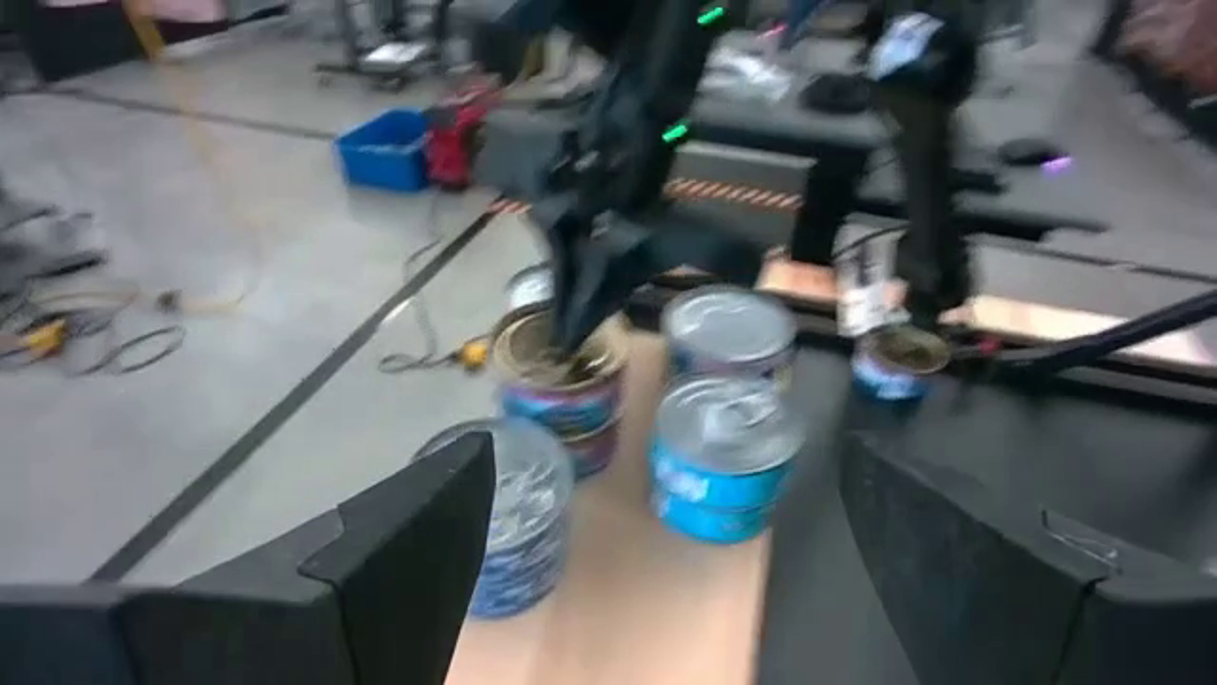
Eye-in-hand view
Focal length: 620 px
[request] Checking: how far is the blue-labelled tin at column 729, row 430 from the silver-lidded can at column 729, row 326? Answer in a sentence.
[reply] The direct distance between the blue-labelled tin at column 729, row 430 and the silver-lidded can at column 729, row 326 works out to 9.8 cm.
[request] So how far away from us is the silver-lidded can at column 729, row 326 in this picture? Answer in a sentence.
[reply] Along the camera's viewing axis, the silver-lidded can at column 729, row 326 is 42.5 cm out.
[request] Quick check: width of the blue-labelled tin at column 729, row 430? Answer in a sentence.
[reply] The physical width of the blue-labelled tin at column 729, row 430 comes out to 8.3 cm.
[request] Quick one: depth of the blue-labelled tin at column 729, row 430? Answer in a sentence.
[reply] The distance from the camera to the blue-labelled tin at column 729, row 430 is 35.1 cm.
